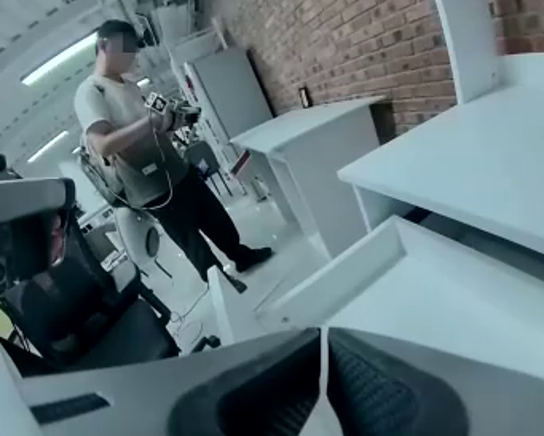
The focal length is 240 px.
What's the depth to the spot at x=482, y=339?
About 230 mm.
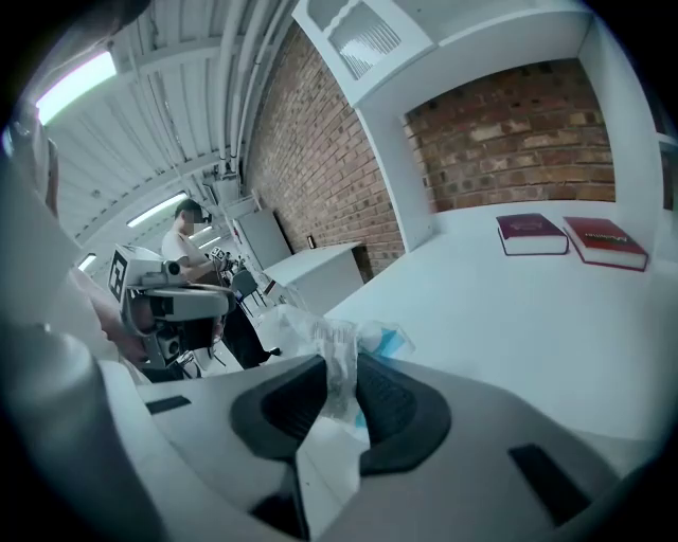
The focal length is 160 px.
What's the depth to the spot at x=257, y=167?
About 1947 mm.
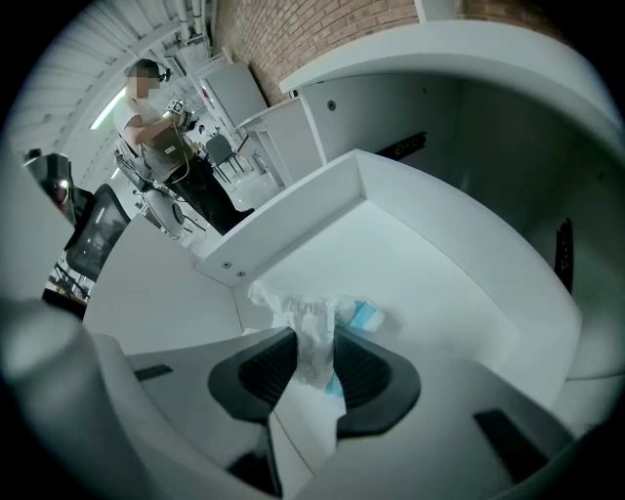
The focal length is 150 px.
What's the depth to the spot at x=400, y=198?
About 179 mm.
